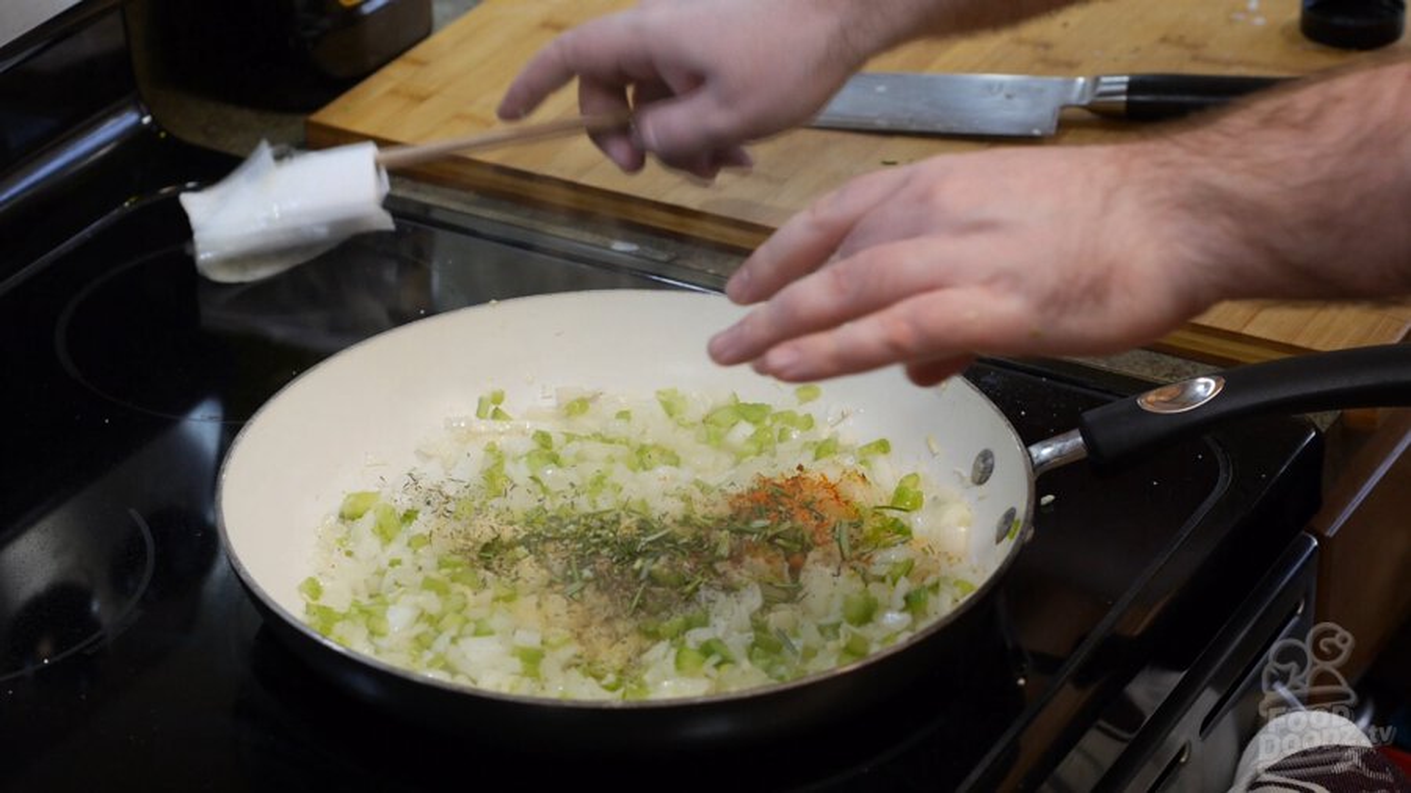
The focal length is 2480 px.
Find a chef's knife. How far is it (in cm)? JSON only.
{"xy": [1018, 101], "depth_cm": 120.5}
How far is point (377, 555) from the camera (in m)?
0.947
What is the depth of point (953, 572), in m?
0.930
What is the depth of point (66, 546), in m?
0.962
